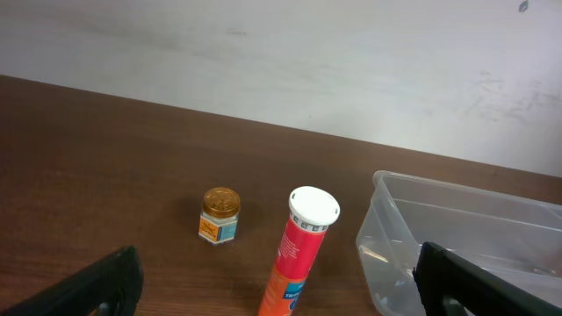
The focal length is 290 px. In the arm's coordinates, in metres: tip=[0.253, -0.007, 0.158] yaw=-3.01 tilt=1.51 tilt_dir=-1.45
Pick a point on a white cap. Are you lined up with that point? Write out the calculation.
White cap: at (313, 204)
Spot straight below the gripper: below the image
Gap right in the image ≈ 0.028 m
Gap up in the image ≈ 0.078 m
Image right, in the arm's axes = (cos(yaw), sin(yaw)) = (cos(-3.01), sin(-3.01)) = (-0.991, -0.131)
Image up, in the arm's axes = (-sin(yaw), cos(yaw)) = (0.131, -0.991)
Move = gap right × image right + gap up × image up = 0.028 × (-0.991, -0.131) + 0.078 × (0.131, -0.991) = (-0.018, -0.081) m
Target = tip + move = (0.253, -0.007) + (-0.018, -0.081) = (0.235, -0.088) m
Length of the move = √((-0.018)² + (-0.081)²) = 0.083 m
Lined up (within 0.02 m)? 0.083 ≥ 0.02, so no
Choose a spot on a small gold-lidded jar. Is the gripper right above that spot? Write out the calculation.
Small gold-lidded jar: at (221, 198)
Spot straight below the gripper: below the image
Gap right in the image ≈ -0.036 m
Gap up in the image ≈ 0.174 m
Image right, in the arm's axes = (cos(yaw), sin(yaw)) = (cos(-3.01), sin(-3.01)) = (-0.991, -0.131)
Image up, in the arm's axes = (-sin(yaw), cos(yaw)) = (0.131, -0.991)
Move = gap right × image right + gap up × image up = -0.036 × (-0.991, -0.131) + 0.174 × (0.131, -0.991) = (0.058, -0.168) m
Target = tip + move = (0.253, -0.007) + (0.058, -0.168) = (0.311, -0.175) m
Length of the move = √(0.058² + (-0.168)²) = 0.178 m
Lined up (within 0.02 m)? 0.178 ≥ 0.02, so no
